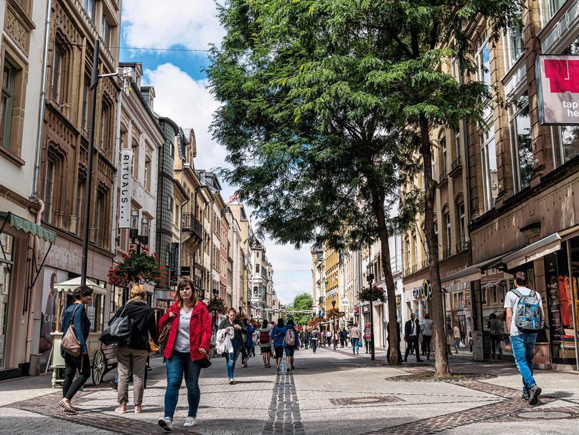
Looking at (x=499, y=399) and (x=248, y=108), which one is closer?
(x=499, y=399)

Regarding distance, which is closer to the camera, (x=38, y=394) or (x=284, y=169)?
(x=38, y=394)

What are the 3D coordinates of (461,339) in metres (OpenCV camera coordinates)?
(6.92, 4.88, 24.56)

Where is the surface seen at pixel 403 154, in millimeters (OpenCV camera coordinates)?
(3700, -2041, 19793)

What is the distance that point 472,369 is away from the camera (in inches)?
649

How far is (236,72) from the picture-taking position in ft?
61.7

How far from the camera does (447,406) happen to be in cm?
877

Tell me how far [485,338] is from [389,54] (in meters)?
10.9

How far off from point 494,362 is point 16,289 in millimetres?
14397

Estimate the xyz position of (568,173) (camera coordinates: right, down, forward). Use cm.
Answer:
(657, -104, 1439)

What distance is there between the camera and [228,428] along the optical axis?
726 cm

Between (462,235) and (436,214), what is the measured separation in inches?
161

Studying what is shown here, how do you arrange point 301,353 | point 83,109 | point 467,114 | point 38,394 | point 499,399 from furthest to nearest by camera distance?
1. point 301,353
2. point 83,109
3. point 467,114
4. point 38,394
5. point 499,399

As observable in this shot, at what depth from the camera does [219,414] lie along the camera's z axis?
8.49 metres

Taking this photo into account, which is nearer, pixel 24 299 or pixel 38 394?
pixel 38 394

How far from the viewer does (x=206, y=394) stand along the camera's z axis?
11.3m

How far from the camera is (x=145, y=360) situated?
27.9 ft

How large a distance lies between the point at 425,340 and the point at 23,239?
49.9 ft

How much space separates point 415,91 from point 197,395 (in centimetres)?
932

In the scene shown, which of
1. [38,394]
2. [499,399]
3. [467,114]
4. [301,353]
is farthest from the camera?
[301,353]

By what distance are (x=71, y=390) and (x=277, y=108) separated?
10.8 m

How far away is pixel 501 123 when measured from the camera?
64.2 ft

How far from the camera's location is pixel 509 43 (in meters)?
19.1
